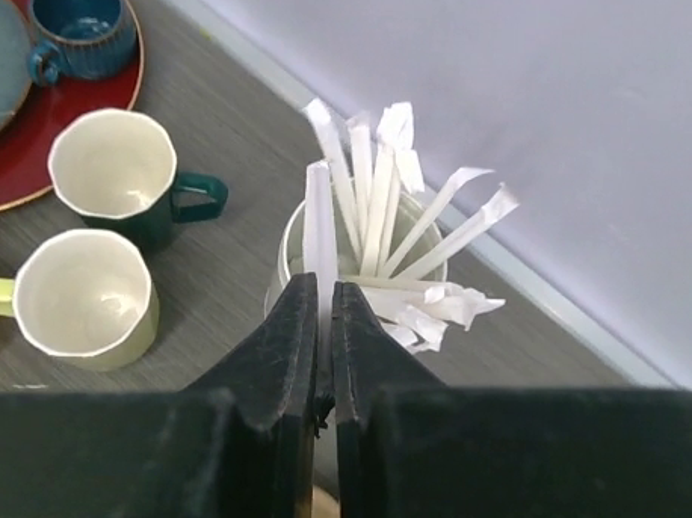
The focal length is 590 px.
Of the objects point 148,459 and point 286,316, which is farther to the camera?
point 286,316

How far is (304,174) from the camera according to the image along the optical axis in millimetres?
548

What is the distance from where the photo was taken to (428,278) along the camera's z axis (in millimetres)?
372

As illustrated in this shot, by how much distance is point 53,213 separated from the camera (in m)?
0.491

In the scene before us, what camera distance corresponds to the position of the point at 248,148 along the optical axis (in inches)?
21.42

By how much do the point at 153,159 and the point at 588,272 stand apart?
15.09 inches

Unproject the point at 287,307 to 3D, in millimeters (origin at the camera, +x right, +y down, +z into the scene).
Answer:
(-12, 9, 119)

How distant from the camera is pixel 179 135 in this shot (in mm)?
535

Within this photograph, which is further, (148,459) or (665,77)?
(665,77)

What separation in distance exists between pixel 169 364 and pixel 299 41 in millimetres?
317

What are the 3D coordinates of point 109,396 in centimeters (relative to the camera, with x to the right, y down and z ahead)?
(-1.4, 0.8, 3.5)

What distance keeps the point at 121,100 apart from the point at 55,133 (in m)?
0.064

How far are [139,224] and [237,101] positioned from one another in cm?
19.8

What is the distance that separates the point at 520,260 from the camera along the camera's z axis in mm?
571

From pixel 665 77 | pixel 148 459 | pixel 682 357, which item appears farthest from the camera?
pixel 682 357

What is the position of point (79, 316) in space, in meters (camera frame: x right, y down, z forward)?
(-0.175, 0.037, 0.387)

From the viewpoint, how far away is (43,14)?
0.484m

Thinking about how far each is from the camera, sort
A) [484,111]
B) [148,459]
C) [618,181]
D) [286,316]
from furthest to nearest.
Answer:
[484,111]
[618,181]
[286,316]
[148,459]

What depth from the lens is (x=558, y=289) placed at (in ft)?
1.869

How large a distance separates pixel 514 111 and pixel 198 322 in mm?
301

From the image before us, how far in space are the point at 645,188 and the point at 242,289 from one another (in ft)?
1.053

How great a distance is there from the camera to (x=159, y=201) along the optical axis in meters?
0.403

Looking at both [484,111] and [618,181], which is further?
[484,111]
